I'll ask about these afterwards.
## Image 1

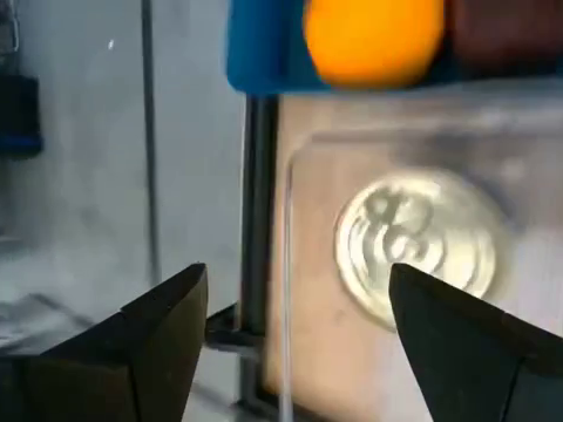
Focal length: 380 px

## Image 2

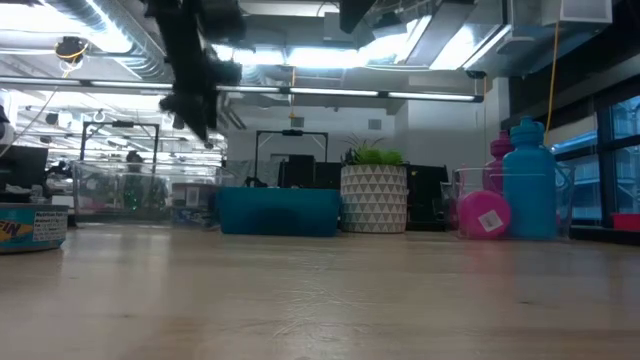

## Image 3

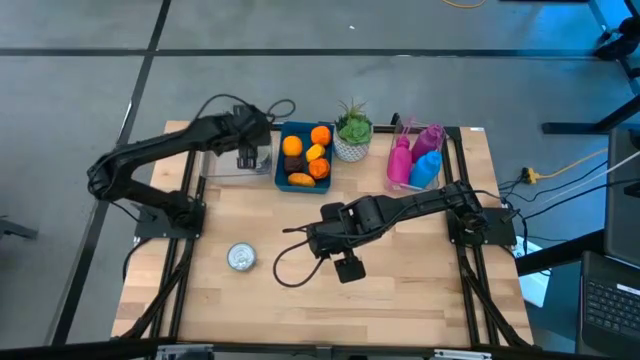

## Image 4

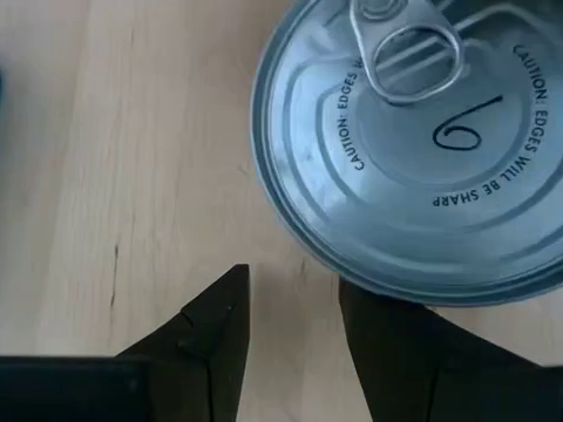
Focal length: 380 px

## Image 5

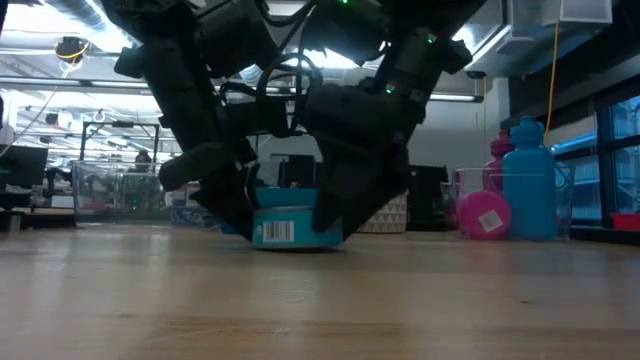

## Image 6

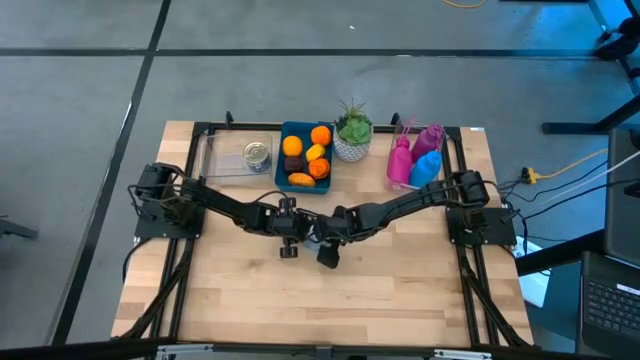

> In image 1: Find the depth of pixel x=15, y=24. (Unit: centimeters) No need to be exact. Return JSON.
{"estimate_cm": 202}
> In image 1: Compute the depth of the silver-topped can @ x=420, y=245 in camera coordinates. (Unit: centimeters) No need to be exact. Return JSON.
{"estimate_cm": 24}
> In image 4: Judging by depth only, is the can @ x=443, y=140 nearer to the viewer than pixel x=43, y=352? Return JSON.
{"estimate": true}
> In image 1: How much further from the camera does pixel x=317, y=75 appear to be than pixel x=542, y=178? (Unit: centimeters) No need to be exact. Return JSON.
{"estimate_cm": 5}
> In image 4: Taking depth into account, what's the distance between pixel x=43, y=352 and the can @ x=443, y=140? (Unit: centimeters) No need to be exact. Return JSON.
{"estimate_cm": 15}
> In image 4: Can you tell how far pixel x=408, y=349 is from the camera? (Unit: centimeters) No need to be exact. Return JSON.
{"estimate_cm": 7}
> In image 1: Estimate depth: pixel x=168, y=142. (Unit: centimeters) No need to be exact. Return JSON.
{"estimate_cm": 149}
